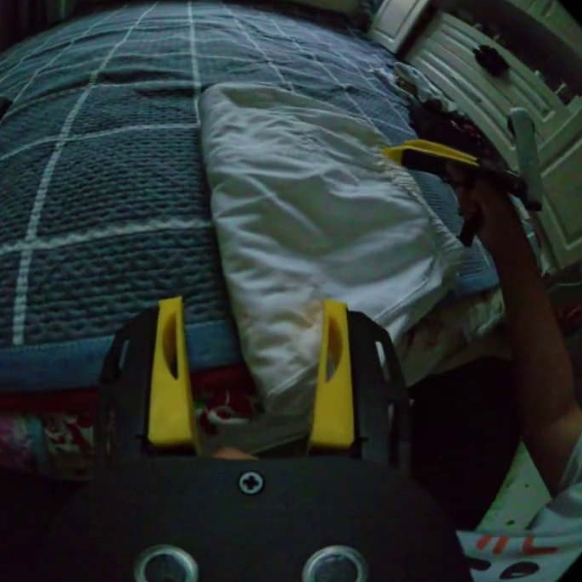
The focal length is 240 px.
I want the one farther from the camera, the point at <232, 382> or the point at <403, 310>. the point at <403, 310>
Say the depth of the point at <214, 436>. 176mm
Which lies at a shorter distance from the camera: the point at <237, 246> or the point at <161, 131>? the point at <237, 246>
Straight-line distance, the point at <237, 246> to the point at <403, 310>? 181mm
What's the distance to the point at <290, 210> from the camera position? 229mm
